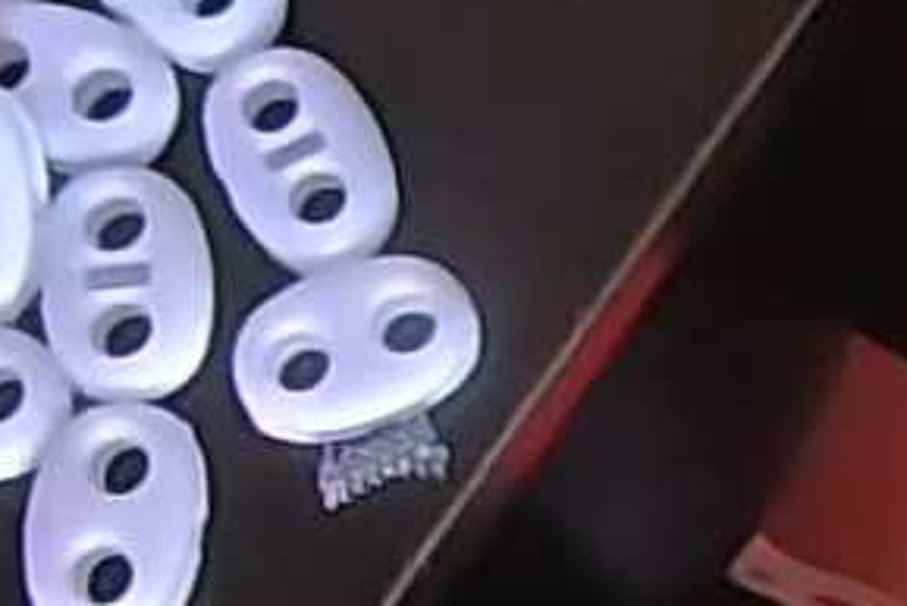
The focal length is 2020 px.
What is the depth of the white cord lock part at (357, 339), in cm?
18.5
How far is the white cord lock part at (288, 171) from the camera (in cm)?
18.9
